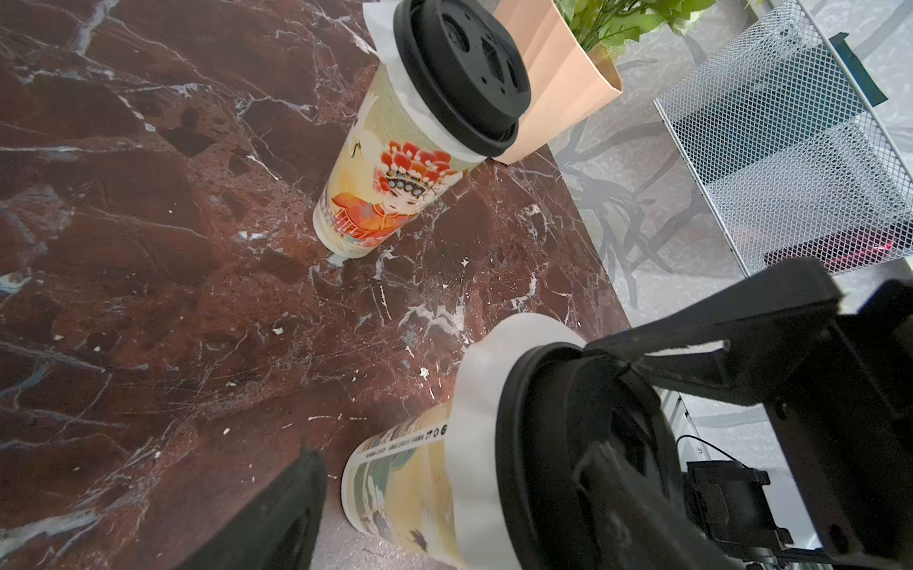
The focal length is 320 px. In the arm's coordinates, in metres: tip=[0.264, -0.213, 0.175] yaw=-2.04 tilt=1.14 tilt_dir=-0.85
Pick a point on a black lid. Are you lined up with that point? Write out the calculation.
Black lid: at (558, 444)
Where the gripper would land, going straight down: (293, 476)
Gap right in the image ≈ 0.023 m
Gap up in the image ≈ 0.005 m
Image right, in the arm's axes = (cos(yaw), sin(yaw)) = (cos(-2.04), sin(-2.04)) = (-0.452, -0.892)
Image up, in the arm's axes = (-sin(yaw), cos(yaw)) = (0.892, -0.452)
Move = gap right × image right + gap up × image up = 0.023 × (-0.452, -0.892) + 0.005 × (0.892, -0.452) = (-0.006, -0.023) m
Goal = tip + move = (0.264, -0.213) + (-0.006, -0.023) = (0.258, -0.236) m
Distance to move = √((-0.006)² + (-0.023)²) = 0.024 m
Lined up (within 0.02 m)? 0.024 ≥ 0.02, so no
